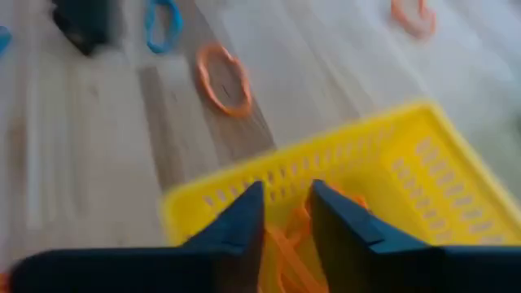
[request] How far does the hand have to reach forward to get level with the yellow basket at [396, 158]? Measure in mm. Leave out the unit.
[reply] 62
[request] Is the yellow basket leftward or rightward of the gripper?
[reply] right
